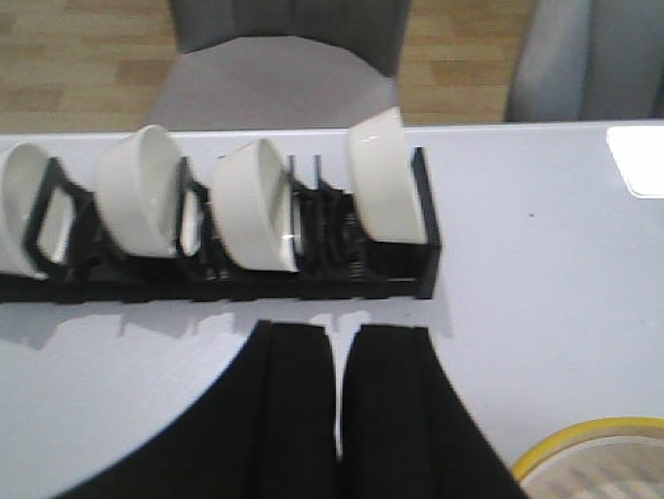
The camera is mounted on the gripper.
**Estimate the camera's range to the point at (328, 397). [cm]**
Approximately 9.5 cm.

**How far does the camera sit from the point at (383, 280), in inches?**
Approximately 22.4 in.

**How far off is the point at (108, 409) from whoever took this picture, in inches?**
Approximately 20.4 in.

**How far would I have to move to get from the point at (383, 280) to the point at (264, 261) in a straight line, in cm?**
Approximately 10.8 cm.

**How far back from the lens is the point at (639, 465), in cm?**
Approximately 39.4 cm.

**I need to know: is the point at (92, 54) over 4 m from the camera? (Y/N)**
N.

